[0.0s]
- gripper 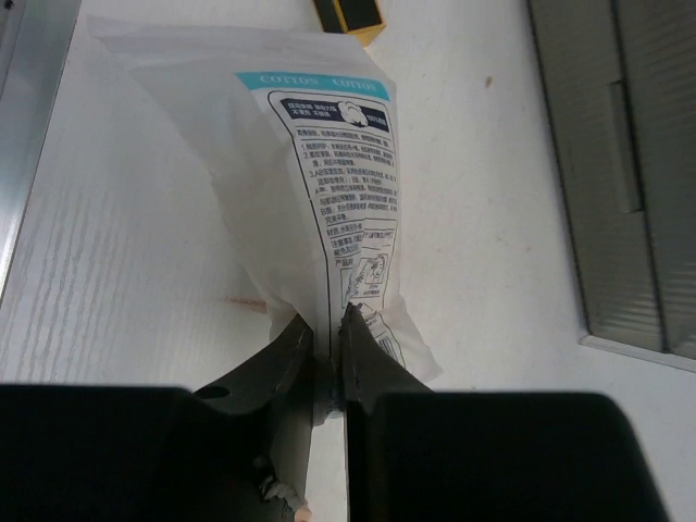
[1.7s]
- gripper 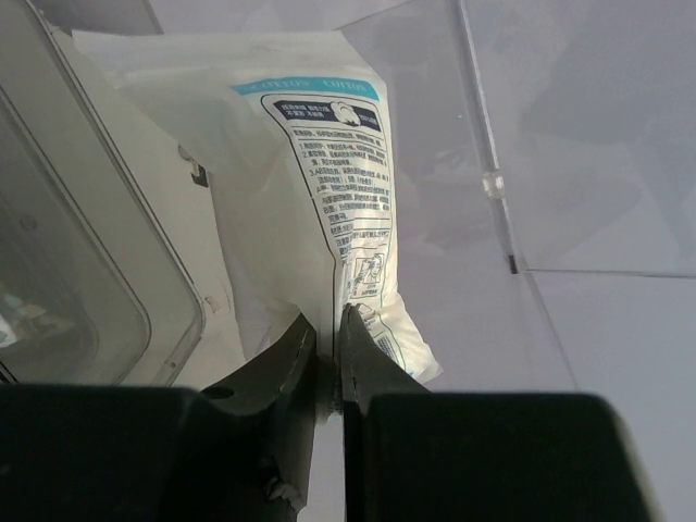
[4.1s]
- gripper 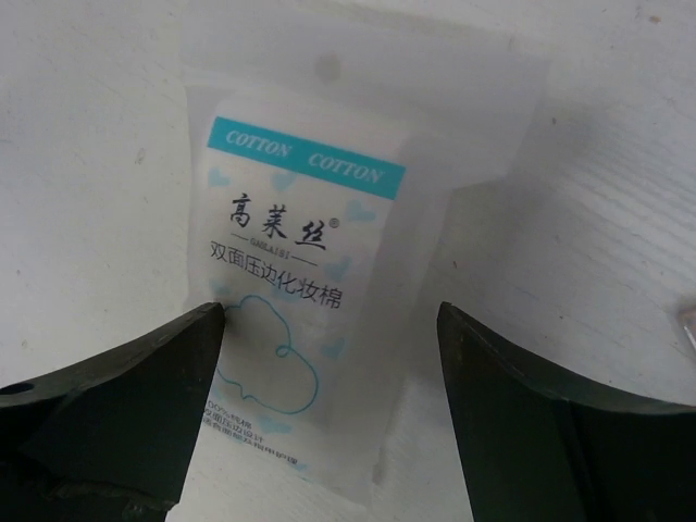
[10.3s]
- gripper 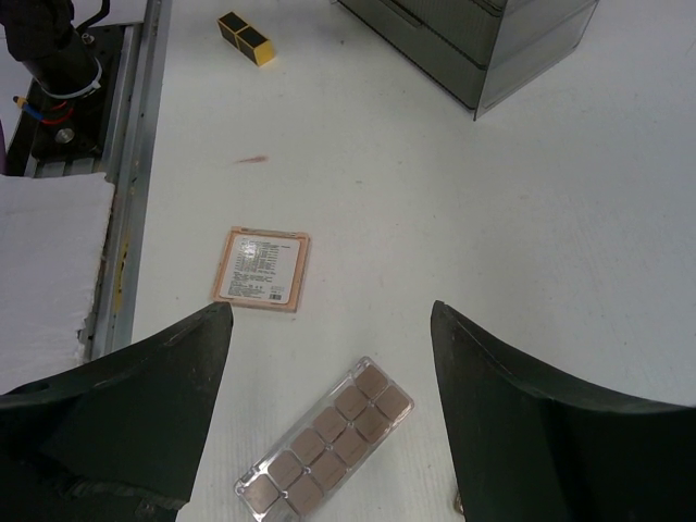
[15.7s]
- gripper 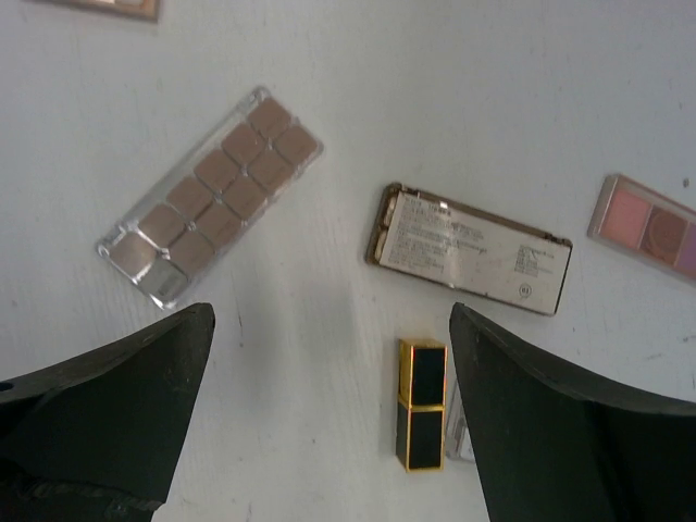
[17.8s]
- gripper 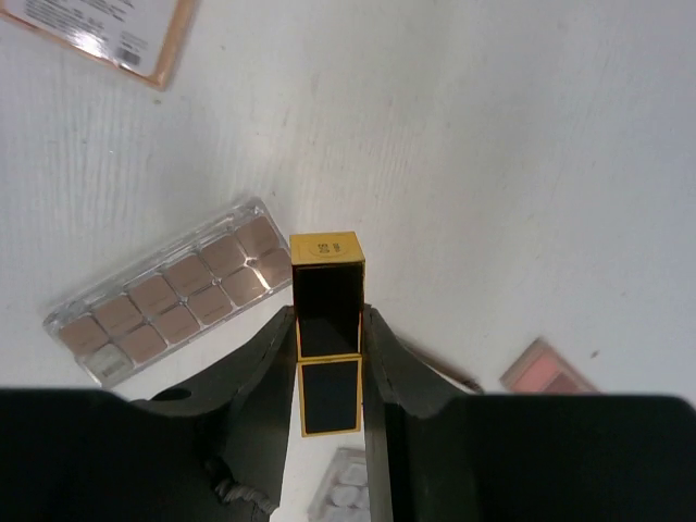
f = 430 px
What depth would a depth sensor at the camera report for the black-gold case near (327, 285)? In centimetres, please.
12.9
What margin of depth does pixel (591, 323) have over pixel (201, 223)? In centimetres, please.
10.9
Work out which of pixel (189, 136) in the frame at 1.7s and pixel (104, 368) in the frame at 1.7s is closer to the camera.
pixel (189, 136) in the frame at 1.7s
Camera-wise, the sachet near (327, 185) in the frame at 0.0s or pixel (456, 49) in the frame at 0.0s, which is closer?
sachet near (327, 185) in the frame at 0.0s
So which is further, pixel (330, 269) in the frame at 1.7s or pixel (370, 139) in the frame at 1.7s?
pixel (370, 139) in the frame at 1.7s
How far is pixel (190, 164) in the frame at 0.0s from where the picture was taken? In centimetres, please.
19.6
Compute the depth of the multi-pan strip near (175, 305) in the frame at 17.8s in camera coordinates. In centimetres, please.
23.4
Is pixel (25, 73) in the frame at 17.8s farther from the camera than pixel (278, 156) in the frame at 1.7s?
yes
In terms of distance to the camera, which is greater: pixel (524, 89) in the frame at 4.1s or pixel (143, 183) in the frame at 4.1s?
pixel (143, 183) in the frame at 4.1s
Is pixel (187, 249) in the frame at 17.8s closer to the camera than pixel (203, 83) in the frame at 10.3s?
yes
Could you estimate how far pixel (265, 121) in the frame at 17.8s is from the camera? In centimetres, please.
22.4
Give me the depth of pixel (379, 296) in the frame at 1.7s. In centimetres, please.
15.7
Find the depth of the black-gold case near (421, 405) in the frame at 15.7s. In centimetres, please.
24.6
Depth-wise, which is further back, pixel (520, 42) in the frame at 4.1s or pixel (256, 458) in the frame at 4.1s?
pixel (256, 458) in the frame at 4.1s
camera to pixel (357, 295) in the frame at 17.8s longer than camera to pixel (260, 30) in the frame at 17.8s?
no
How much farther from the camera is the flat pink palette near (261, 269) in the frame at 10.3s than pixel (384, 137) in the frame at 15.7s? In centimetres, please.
9.3
